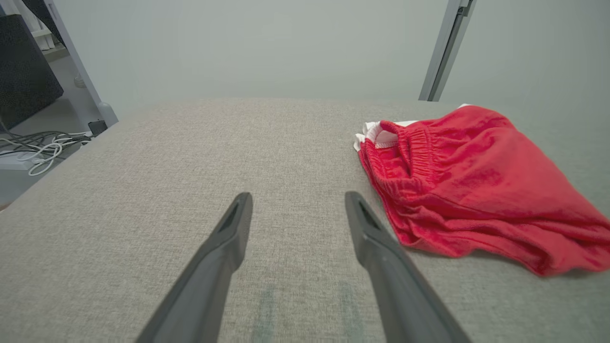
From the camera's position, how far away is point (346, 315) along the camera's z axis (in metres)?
0.137

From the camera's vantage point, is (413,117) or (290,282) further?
(413,117)

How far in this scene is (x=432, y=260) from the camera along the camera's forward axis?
159mm

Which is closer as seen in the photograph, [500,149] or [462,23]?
[500,149]

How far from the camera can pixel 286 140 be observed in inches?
10.77

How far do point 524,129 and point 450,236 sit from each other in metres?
0.266

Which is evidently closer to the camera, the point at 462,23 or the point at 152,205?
the point at 152,205

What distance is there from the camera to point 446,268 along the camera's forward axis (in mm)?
155

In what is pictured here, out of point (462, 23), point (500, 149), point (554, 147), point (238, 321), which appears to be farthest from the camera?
point (462, 23)

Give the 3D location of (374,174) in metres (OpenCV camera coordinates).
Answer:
(0.056, -0.006, 0.192)

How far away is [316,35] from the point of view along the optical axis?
22.60 inches

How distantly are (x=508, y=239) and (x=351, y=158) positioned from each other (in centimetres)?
14.2

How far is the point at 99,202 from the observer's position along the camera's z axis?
20.6cm

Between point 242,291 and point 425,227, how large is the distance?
0.131 meters

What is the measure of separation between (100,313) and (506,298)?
0.252 meters

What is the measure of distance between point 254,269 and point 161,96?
0.725 meters

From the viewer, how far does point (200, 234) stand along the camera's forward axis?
177 mm

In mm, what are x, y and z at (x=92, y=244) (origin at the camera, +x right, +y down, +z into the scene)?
(-164, 48, 173)

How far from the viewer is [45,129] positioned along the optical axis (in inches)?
40.82

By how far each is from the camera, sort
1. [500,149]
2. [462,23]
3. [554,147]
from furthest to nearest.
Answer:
1. [462,23]
2. [554,147]
3. [500,149]

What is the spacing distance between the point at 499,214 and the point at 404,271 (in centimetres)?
13.6

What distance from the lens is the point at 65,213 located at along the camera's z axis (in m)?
0.199

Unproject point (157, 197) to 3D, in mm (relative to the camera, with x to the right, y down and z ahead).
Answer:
(-132, 15, 206)
